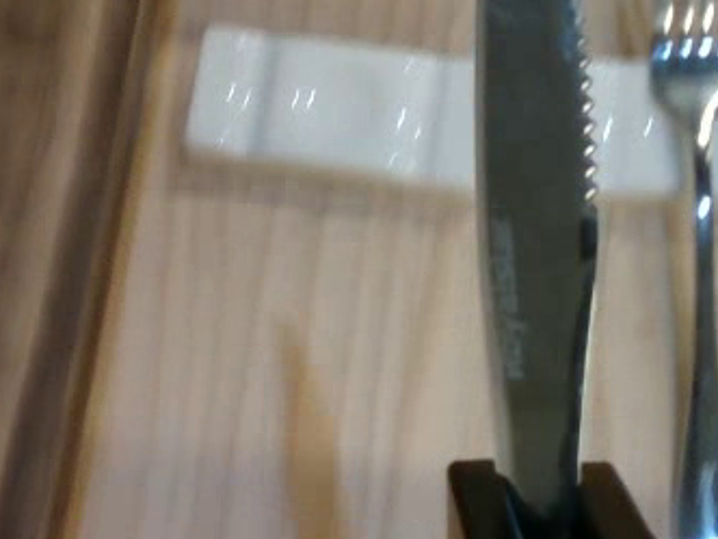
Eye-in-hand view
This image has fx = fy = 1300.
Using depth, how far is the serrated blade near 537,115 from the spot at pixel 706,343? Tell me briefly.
Just about 283 millimetres.
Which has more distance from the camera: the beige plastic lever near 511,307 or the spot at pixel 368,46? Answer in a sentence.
I can't spot any beige plastic lever.
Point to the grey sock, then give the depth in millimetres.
I can't spot any grey sock.
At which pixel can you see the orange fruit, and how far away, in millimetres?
This photo doesn't show any orange fruit.
